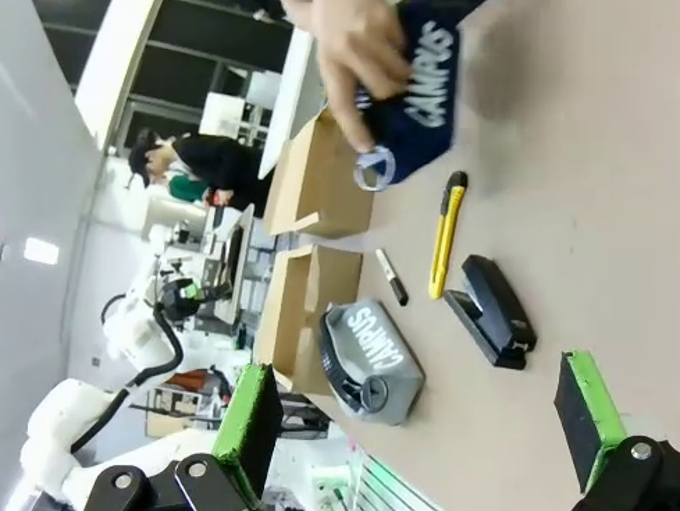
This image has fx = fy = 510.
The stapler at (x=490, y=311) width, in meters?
It's about 0.052 m across.
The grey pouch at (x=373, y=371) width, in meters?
It's about 0.101 m across.
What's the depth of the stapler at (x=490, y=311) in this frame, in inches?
It's about 16.9 in away.
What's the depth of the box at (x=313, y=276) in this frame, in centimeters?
The camera is 80.3 cm from the box at (x=313, y=276).
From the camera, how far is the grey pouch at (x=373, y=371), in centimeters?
Approximately 56.6 cm.
